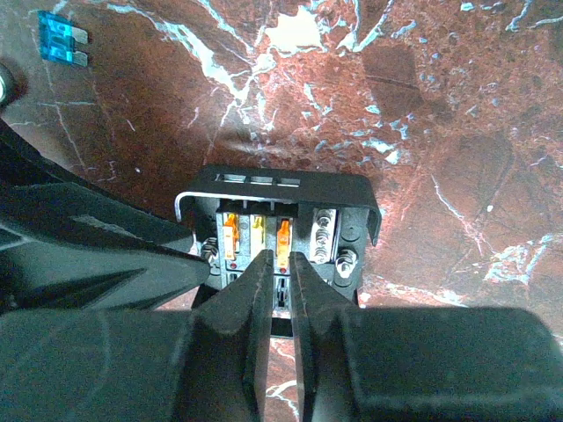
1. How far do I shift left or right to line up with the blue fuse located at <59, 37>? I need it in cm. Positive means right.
-8.9
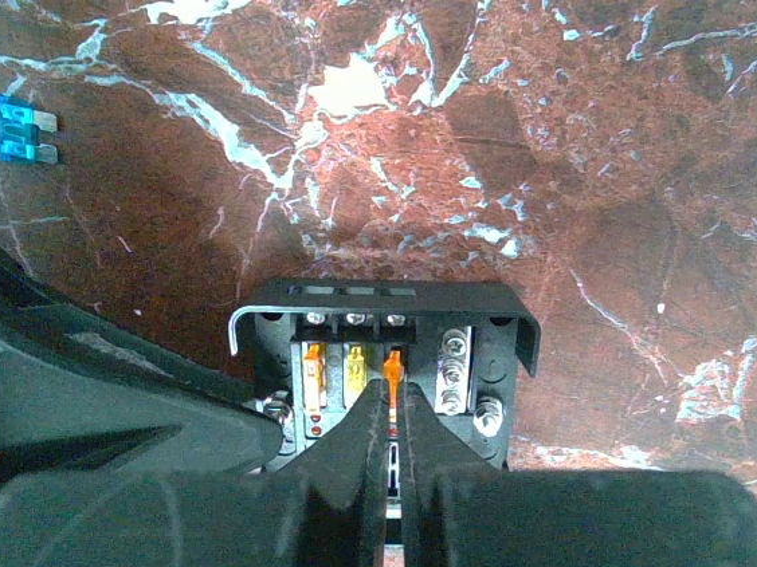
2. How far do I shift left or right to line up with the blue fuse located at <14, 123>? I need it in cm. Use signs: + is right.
-10.8
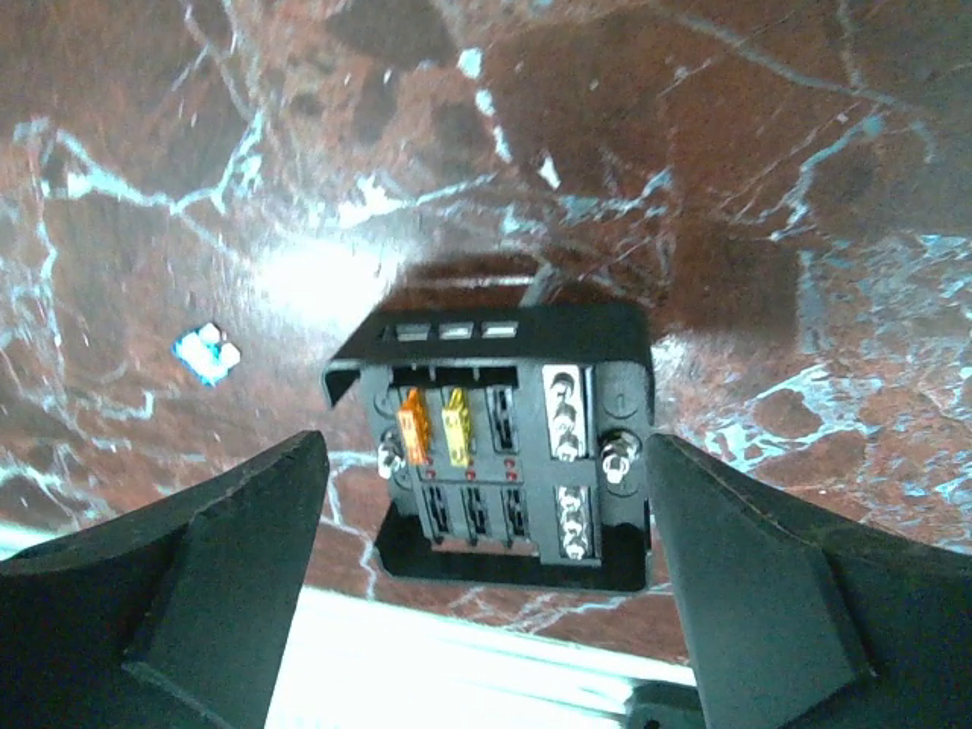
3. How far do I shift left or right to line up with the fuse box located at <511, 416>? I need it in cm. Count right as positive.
1.1
